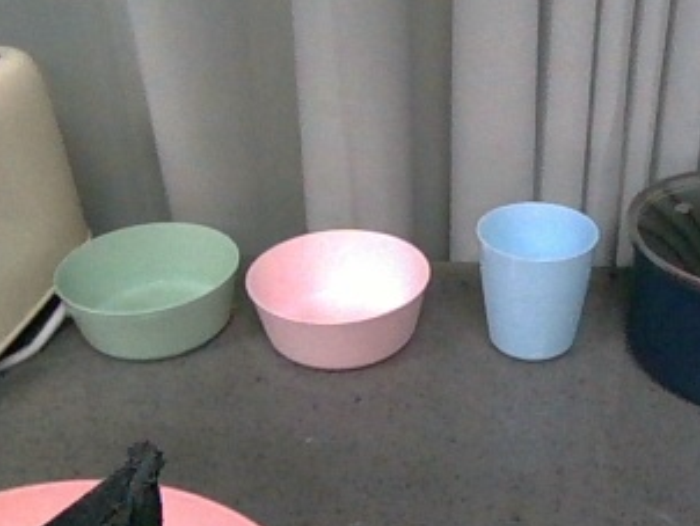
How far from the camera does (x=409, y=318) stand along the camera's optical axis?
580 millimetres

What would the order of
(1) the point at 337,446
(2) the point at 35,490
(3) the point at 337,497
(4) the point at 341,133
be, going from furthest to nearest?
(4) the point at 341,133 → (1) the point at 337,446 → (3) the point at 337,497 → (2) the point at 35,490

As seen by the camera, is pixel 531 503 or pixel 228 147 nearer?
pixel 531 503

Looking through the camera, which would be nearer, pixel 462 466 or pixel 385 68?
pixel 462 466

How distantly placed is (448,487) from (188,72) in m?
0.337

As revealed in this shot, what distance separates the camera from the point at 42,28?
0.675 m

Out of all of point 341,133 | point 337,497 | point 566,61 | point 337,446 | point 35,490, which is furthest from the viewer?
point 341,133

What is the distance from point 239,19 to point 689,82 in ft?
1.001

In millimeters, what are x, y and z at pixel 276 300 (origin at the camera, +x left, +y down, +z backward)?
(46, 24, -614)

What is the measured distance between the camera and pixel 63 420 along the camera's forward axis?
0.554 metres

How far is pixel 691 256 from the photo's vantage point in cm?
51.3

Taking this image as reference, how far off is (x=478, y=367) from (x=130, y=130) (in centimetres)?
32.7

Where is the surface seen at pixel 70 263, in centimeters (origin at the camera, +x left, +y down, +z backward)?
(17.9, 0.0, -62.3)

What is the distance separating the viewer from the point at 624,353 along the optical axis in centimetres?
57.2

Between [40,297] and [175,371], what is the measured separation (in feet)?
0.371

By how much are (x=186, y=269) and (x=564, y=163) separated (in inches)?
10.73

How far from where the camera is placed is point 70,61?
27.10 inches

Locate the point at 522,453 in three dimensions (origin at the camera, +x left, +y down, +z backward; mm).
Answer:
(-95, 105, -500)

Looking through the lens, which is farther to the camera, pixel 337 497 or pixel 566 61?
pixel 566 61

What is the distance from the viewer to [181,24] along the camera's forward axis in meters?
0.628

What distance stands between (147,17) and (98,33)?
74 mm

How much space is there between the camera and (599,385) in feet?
1.792

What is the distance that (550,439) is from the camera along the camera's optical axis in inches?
20.00
